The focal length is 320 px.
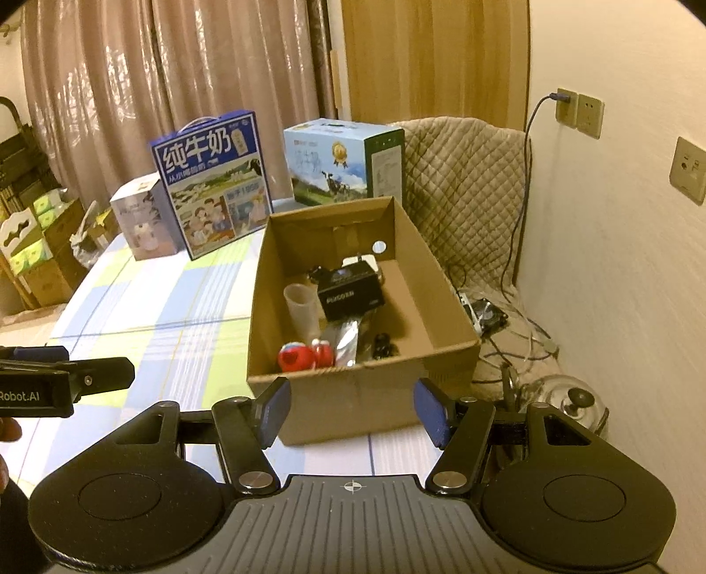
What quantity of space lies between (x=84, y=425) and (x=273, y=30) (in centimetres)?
163.7

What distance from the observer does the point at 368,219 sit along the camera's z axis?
540 millimetres

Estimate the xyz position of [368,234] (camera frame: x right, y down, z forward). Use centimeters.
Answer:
(3.0, -12.4, 56.3)

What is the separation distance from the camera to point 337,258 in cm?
58.5

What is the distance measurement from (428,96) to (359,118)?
188 millimetres

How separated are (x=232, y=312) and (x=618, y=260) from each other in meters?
0.771

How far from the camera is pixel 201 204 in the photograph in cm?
62.6

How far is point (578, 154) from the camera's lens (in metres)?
0.576

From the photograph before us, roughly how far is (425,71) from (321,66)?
33.14 inches

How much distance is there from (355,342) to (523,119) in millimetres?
826

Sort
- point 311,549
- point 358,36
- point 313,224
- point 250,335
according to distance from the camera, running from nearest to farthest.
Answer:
point 311,549, point 250,335, point 313,224, point 358,36

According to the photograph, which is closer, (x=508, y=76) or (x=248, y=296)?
(x=248, y=296)

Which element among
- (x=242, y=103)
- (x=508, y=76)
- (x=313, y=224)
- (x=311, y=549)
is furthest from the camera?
(x=242, y=103)

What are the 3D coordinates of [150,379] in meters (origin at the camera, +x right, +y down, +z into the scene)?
(-0.314, 0.114, 0.444)

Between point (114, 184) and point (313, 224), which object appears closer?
point (313, 224)

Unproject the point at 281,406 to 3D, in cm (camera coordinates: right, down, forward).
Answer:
(-2.4, 3.4, 10.9)

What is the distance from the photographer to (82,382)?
122mm

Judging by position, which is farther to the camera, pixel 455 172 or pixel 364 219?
pixel 455 172

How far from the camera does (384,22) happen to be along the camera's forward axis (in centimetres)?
56.8

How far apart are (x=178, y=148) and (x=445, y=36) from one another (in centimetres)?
67.7

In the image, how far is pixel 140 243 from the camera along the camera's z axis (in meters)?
0.679

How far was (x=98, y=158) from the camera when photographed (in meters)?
1.339

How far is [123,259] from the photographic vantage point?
2.399ft
